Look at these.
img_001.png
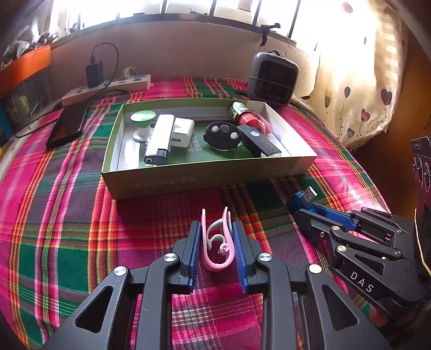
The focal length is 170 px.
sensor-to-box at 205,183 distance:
15.7 centimeters
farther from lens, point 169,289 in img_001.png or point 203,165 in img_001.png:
Point 203,165 in img_001.png
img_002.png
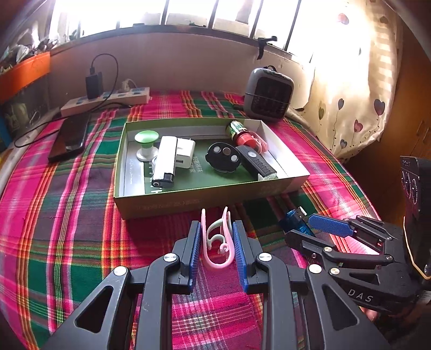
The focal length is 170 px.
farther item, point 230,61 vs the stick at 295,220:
Point 230,61
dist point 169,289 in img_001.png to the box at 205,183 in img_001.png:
10.7 centimeters
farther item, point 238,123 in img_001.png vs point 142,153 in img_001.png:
Point 238,123 in img_001.png
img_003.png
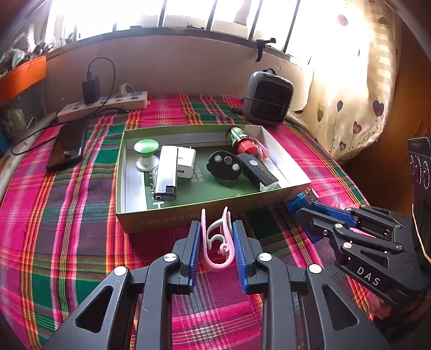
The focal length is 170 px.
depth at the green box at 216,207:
16.1 centimeters
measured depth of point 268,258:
7.6 centimeters
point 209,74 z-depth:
43.5 centimeters
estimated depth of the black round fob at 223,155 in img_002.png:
22.0 centimeters
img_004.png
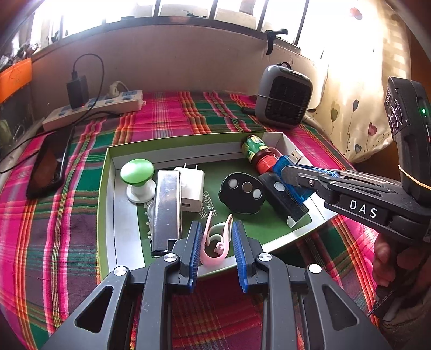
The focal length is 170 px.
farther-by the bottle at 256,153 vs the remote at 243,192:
3.8 centimeters
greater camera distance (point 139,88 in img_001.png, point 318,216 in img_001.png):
Point 139,88 in img_001.png
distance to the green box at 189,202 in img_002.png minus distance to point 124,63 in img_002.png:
-17.6 centimeters
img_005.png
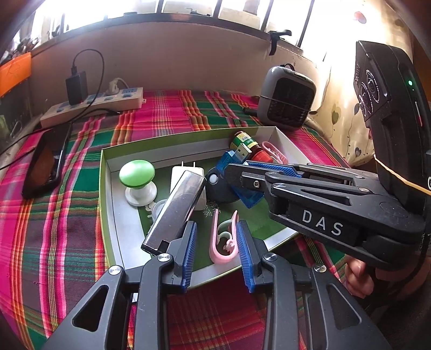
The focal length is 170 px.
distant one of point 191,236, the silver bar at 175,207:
The silver bar at 175,207
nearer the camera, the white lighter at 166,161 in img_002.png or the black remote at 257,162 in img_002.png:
The white lighter
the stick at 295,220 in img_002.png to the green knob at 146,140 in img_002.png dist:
20.4 centimeters
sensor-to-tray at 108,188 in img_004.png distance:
13.8 centimeters
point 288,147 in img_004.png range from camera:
22.6 centimeters
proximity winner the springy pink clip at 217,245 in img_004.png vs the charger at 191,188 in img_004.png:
The springy pink clip
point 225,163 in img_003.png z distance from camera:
21.4 centimeters
